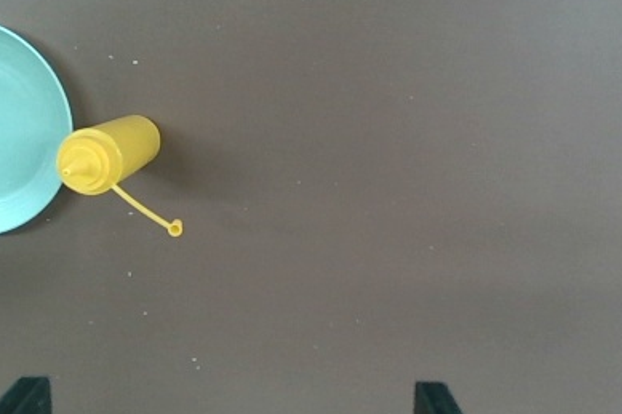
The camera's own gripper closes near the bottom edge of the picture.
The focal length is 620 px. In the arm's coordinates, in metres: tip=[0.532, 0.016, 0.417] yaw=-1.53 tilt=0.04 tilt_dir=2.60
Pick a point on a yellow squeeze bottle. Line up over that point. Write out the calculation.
Yellow squeeze bottle: at (106, 152)
Where the gripper would land: (272, 167)
Gap right in the picture ≈ -0.113 m
Gap up in the picture ≈ 0.034 m
Picture right, in the arm's axes = (cos(yaw), sin(yaw)) = (cos(-1.53), sin(-1.53)) = (0.041, -0.999)
Picture up, in the arm's axes = (-sin(yaw), cos(yaw)) = (0.999, 0.041)
Move = gap right · picture right + gap up · picture up = -0.113 · (0.041, -0.999) + 0.034 · (0.999, 0.041) = (0.029, 0.114) m
New position = tip + move = (0.532, 0.016) + (0.029, 0.114) = (0.561, 0.130) m
Length of the move = √(0.029² + 0.114²) = 0.118 m
Lined up already (within 0.02 m)? 0.118 ≥ 0.02, so no
